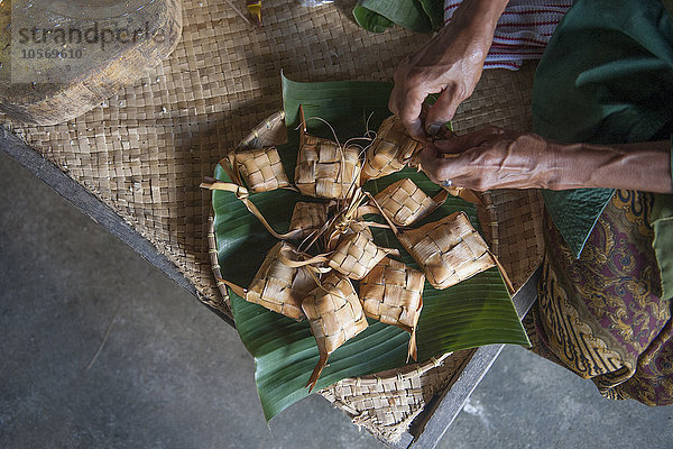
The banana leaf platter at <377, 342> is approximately 0.390 m in width.
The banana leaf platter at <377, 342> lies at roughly 0.972 m from the camera.
